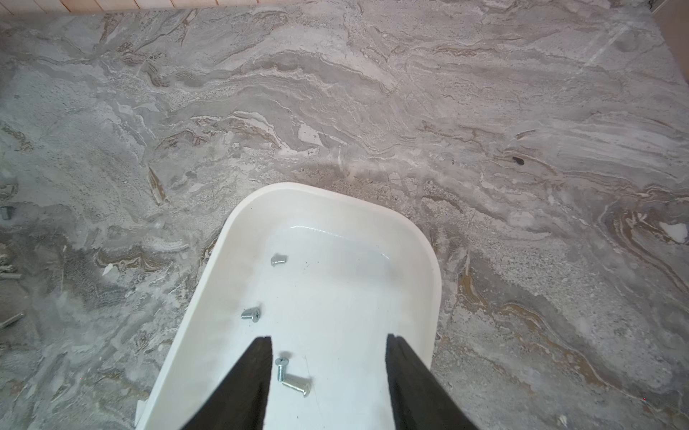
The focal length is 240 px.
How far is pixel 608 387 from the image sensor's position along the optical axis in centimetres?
19.6

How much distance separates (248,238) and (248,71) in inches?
9.26

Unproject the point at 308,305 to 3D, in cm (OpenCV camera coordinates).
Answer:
(-2.1, 8.3, 23.0)

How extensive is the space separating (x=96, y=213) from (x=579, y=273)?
0.51 metres

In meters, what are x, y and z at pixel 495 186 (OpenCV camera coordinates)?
(0.174, -0.025, 0.254)

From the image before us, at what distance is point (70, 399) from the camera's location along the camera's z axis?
8.81 inches

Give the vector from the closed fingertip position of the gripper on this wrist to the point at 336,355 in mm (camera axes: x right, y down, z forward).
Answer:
(4, 70, 120)

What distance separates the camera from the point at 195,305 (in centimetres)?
17.4

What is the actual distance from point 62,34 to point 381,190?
0.57 meters

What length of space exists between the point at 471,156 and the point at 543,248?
0.11 metres

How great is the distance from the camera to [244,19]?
1.202 feet

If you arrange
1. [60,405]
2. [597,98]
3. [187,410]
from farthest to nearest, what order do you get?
[597,98] → [60,405] → [187,410]

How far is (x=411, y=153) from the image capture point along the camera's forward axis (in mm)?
274

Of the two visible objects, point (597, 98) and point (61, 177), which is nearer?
point (597, 98)

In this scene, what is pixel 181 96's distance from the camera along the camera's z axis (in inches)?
12.95

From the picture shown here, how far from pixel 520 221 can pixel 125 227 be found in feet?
1.39

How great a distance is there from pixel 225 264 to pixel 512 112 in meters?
0.34

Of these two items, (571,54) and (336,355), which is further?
(571,54)

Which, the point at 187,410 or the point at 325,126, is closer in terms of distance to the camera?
the point at 187,410

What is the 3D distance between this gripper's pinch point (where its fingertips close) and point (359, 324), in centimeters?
13.7

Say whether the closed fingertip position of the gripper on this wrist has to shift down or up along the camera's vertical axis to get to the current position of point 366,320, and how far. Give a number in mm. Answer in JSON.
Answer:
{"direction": "down", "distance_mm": 43}

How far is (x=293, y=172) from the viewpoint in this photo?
0.28 metres

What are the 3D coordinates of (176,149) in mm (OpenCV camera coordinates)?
(-192, -73, 302)

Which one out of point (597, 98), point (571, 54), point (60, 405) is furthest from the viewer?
point (571, 54)

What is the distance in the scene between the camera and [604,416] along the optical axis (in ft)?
0.62

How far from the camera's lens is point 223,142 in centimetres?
29.9

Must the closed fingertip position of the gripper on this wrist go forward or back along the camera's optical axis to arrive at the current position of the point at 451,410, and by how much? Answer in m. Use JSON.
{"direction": "back", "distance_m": 0.036}
